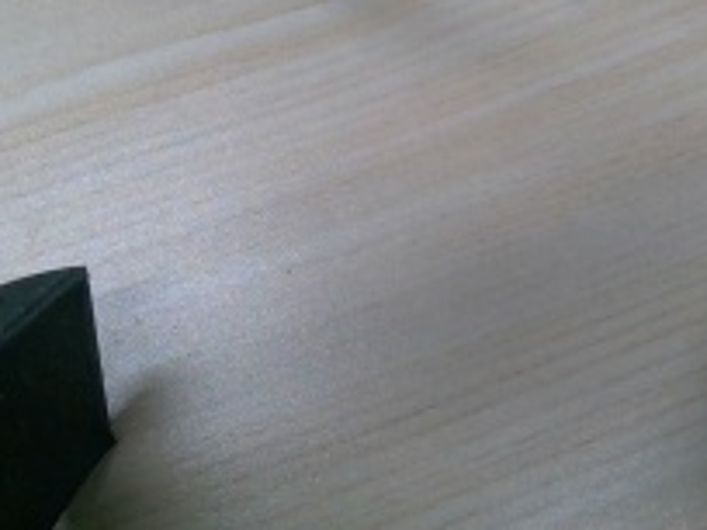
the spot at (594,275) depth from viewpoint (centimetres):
11
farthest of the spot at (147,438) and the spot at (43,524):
spot at (147,438)
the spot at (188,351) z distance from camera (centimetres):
10
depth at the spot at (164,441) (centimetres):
10
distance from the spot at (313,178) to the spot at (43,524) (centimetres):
6
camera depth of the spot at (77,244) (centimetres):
11
